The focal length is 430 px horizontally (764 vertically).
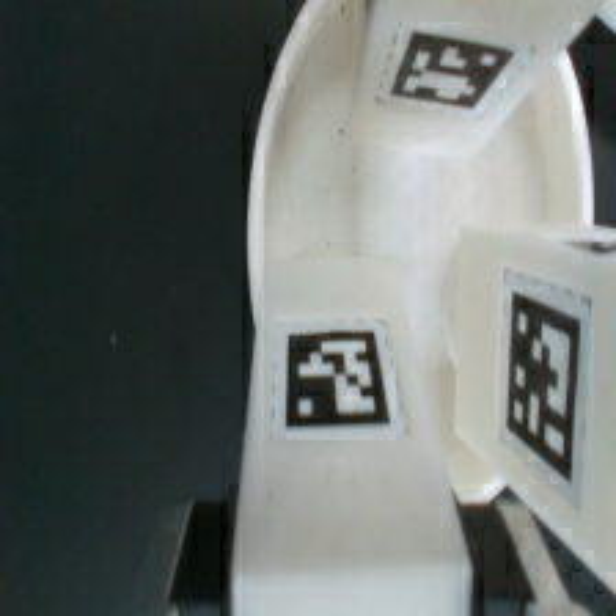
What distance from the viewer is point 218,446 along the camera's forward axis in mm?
163

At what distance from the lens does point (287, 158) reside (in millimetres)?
152

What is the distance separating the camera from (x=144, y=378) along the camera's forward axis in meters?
0.16

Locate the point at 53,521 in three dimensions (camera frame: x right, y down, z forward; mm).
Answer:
(-98, 46, 165)

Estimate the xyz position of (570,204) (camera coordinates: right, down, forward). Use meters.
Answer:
(0.089, -0.019, 0.150)

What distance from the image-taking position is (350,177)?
0.506 feet

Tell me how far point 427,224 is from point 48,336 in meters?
0.14

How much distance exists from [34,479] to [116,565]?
35mm

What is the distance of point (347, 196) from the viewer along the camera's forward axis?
0.15 m

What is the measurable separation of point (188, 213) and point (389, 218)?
0.234ft

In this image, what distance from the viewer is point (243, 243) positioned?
0.510 feet

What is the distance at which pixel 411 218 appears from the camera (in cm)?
15.6

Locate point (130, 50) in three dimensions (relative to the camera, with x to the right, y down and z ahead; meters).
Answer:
(-0.062, -0.048, 0.148)

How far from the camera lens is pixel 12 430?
160 mm

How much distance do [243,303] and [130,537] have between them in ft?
0.22

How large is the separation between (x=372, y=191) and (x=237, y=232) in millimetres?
49

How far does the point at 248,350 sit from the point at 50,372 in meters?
0.07

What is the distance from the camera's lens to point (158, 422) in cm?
16.1
